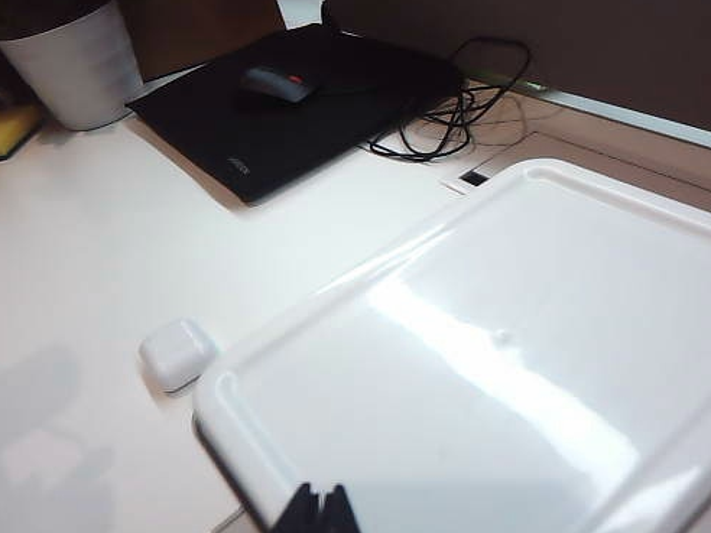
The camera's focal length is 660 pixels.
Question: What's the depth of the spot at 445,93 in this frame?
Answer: Around 27.0 in.

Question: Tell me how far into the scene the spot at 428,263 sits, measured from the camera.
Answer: Around 9.2 in.

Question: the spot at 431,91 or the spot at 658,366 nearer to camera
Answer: The spot at 658,366.

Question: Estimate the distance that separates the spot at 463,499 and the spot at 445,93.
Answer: Around 22.9 in.

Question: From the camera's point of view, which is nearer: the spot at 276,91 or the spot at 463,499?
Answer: The spot at 463,499.

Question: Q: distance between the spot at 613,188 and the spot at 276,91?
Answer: Around 21.1 in.

